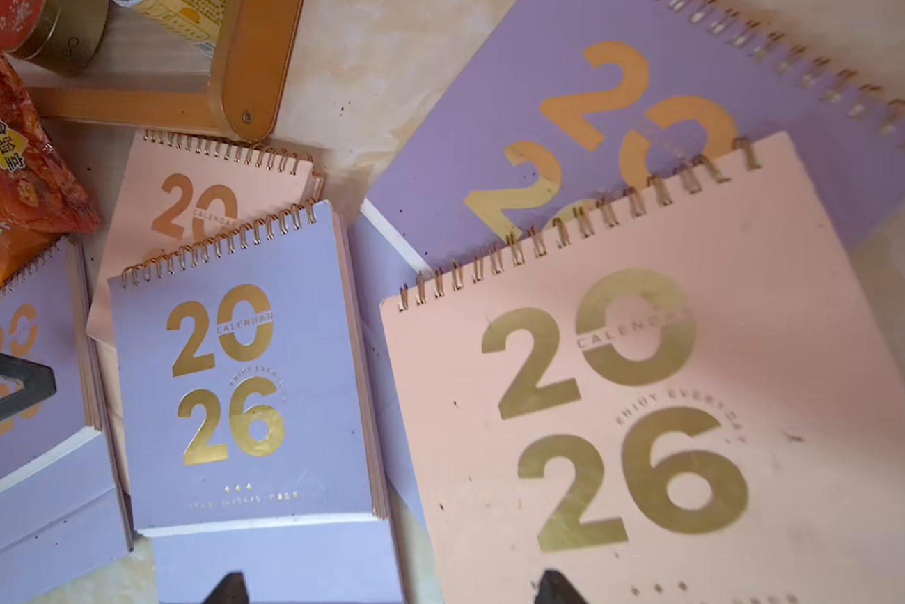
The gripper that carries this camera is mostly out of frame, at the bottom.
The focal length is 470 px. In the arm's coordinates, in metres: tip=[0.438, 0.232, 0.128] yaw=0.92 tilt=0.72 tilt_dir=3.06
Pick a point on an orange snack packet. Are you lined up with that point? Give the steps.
Orange snack packet: pixel (14, 196)
Spot straight below the gripper: (492, 509)
Error right in the picture ≈ -0.322 m
Error up in the picture ≈ 0.165 m
Picture right, in the arm's axes = (cos(yaw), sin(yaw)) = (cos(0.92), sin(0.92)) = (0.606, 0.796)
Picture up, in the arm's axes = (-sin(yaw), cos(yaw)) = (-0.796, 0.606)
Move = error right × picture right + error up × picture up = -0.322 × (0.606, 0.796) + 0.165 × (-0.796, 0.606) = (-0.326, -0.156) m
Goal = tip + move = (0.438, 0.232) + (-0.326, -0.156) = (0.112, 0.076) m
Distance to move = √((-0.326)² + (-0.156)²) = 0.361 m
Lined up (within 0.02 m)? 0.361 ≥ 0.02, so no
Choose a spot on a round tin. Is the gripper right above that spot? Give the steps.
Round tin: pixel (42, 1)
Spot straight below the gripper: (492, 509)
Error right in the picture ≈ -0.296 m
Error up in the picture ≈ 0.286 m
Picture right, in the arm's axes = (cos(yaw), sin(yaw)) = (cos(0.92), sin(0.92)) = (0.606, 0.796)
Picture up, in the arm's axes = (-sin(yaw), cos(yaw)) = (-0.796, 0.606)
Move = error right × picture right + error up × picture up = -0.296 × (0.606, 0.796) + 0.286 × (-0.796, 0.606) = (-0.407, -0.062) m
Goal = tip + move = (0.438, 0.232) + (-0.407, -0.062) = (0.031, 0.170) m
Distance to move = √((-0.407)² + (-0.062)²) = 0.412 m
Lined up (within 0.02 m)? 0.412 ≥ 0.02, so no
